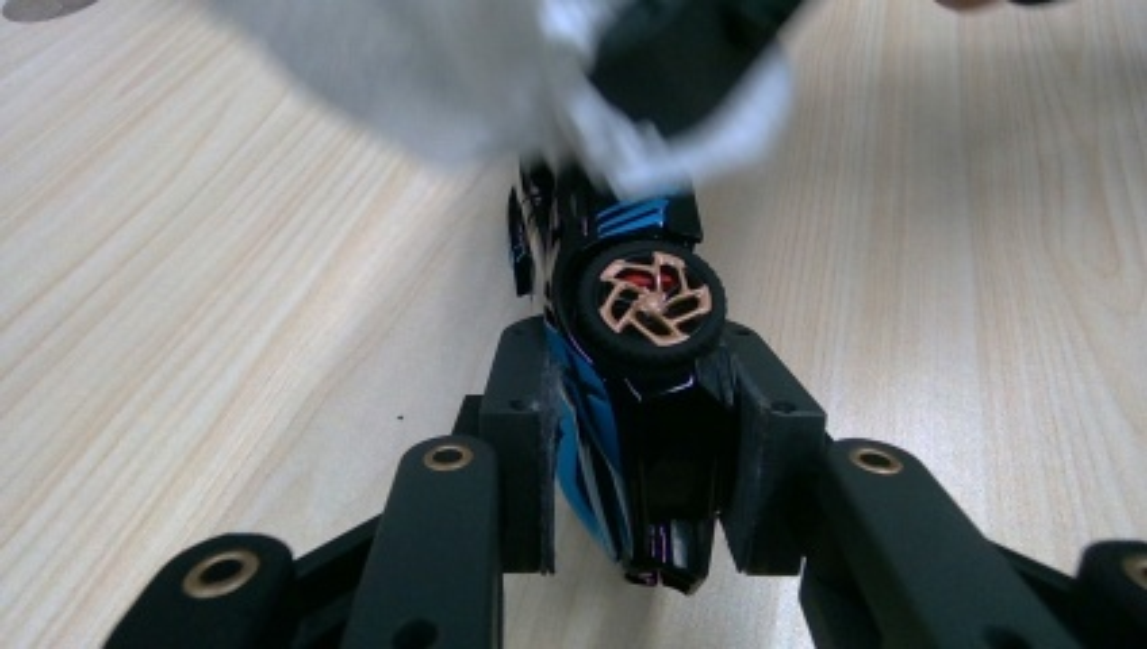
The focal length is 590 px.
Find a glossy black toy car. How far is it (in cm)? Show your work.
Location: (604, 258)
Edge pixels: (561, 389), (720, 355)
Apparent span = √((720 - 561)² + (389 - 355)²) = 163 px
True span ≈ 2.3 cm
Distance from the camera = focal length × true span / apparent span = 590 × 2.3 / 163 = 8.3 cm
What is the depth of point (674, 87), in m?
0.086
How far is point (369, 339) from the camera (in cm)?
16.5
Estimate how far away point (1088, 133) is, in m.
0.201
